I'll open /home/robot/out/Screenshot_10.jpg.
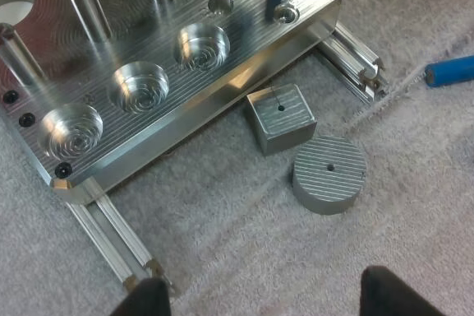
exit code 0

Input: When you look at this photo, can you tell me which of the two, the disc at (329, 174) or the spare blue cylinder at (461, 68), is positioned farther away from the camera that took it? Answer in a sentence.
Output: It's the spare blue cylinder.
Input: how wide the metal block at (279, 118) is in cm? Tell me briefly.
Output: Probably around 4.3 centimeters.
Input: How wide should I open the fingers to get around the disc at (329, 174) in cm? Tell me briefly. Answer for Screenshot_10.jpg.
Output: Around 4.9 centimeters, I'd say.
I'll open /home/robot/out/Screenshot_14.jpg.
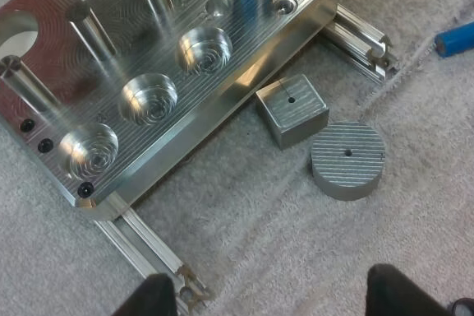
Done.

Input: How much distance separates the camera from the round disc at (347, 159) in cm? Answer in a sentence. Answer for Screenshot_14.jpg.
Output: The camera is 33.6 centimeters from the round disc at (347, 159).
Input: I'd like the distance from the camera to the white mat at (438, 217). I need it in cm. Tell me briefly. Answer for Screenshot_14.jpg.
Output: Roughly 34.1 centimeters from the viewpoint.
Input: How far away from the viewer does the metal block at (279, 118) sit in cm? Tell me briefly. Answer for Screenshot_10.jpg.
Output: Maybe 35.8 centimeters.
